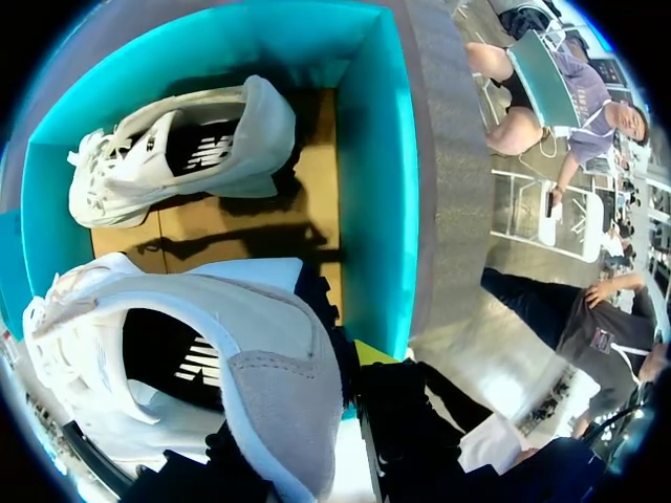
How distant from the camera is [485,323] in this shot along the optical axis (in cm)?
148.4

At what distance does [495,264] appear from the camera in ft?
4.373

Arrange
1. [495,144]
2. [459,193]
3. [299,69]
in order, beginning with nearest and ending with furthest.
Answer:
[299,69] < [459,193] < [495,144]

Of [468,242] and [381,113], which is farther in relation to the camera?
[468,242]

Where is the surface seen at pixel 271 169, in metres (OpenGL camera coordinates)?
(-0.047, 0.065, -0.152)

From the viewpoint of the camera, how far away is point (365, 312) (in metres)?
0.182

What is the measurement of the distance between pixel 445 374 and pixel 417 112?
1918mm

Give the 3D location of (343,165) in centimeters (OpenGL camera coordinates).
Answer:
(0.9, 8.9, -20.2)

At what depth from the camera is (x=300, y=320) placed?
0.263ft

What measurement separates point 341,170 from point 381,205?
0.097m

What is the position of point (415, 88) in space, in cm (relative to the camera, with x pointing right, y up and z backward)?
(10.7, 22.1, -21.5)

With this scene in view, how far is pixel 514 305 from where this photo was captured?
0.867 meters

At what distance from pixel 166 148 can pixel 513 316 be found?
97.76 inches

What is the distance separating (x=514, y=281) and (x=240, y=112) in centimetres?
138.3

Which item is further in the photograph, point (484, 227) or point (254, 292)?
point (484, 227)

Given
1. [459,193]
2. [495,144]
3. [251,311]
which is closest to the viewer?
[251,311]

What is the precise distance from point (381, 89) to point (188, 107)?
13.5cm

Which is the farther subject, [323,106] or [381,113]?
[323,106]

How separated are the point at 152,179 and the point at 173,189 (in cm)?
1.9

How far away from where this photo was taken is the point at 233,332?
0.190 ft

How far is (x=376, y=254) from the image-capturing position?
0.149 meters

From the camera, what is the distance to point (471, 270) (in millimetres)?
303

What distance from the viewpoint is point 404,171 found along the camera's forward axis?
10.2 cm
